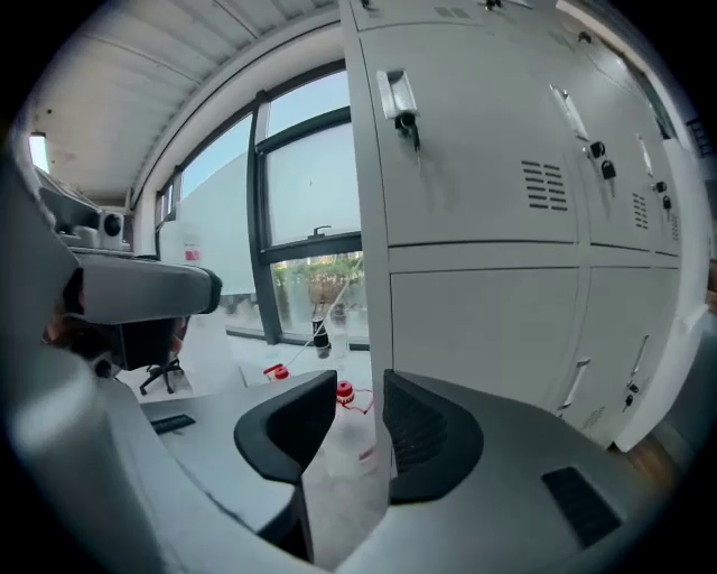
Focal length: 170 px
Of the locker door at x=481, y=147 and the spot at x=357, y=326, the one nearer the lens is the locker door at x=481, y=147.
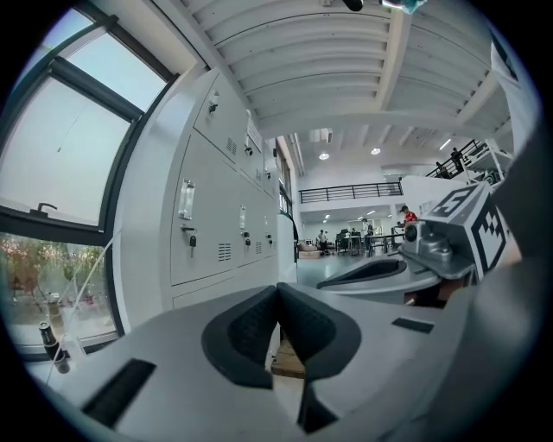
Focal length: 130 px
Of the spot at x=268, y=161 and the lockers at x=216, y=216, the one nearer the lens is the lockers at x=216, y=216.
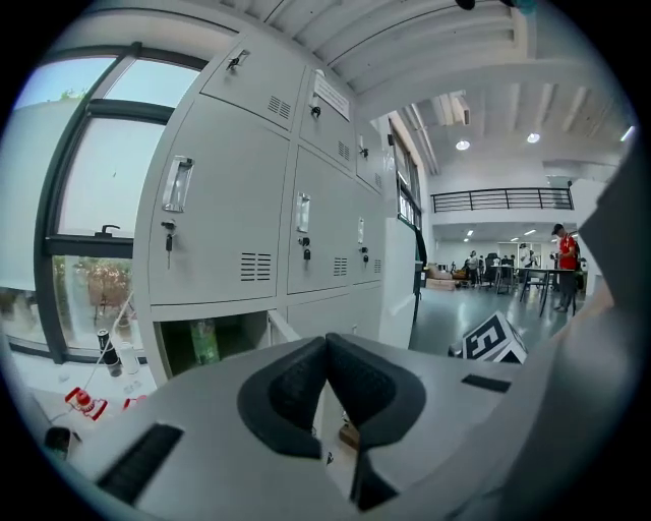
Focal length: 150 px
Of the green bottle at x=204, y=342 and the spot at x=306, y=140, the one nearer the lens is the green bottle at x=204, y=342.
